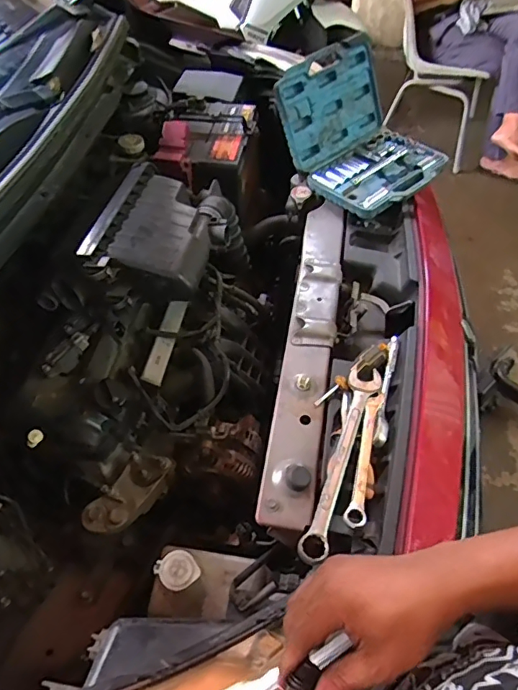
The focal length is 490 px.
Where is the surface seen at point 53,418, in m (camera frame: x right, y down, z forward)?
(-0.301, 0.108, 0.716)

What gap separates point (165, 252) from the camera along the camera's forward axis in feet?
2.52

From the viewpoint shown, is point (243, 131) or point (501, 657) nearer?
point (501, 657)

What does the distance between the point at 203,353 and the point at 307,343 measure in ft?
0.57

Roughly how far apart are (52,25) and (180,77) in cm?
30.9

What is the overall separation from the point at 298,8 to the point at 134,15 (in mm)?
1207

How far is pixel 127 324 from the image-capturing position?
2.706 feet

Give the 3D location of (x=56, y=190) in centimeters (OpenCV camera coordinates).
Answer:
(-34.2, -26.1, 82.6)

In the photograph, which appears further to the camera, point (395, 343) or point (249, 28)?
point (249, 28)

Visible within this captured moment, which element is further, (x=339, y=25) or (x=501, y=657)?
(x=339, y=25)

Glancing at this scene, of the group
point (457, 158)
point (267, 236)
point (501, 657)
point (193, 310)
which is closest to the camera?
point (501, 657)

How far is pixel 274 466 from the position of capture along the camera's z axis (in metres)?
0.64

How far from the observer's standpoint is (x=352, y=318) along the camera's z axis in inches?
31.17

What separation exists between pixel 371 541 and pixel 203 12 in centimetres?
237.0

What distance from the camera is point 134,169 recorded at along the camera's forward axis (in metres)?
0.86

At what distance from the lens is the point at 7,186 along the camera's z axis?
2.319 feet

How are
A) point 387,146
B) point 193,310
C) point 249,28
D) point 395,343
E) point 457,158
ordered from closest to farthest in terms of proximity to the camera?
point 395,343 → point 193,310 → point 387,146 → point 249,28 → point 457,158

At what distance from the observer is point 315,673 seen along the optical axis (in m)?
0.34

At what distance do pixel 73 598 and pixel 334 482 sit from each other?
407 millimetres

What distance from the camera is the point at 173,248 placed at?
2.548 ft

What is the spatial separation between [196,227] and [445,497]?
55.8 centimetres

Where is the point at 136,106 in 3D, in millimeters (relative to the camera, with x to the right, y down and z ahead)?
(-294, -571, 1172)

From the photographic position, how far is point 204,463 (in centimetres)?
79.4
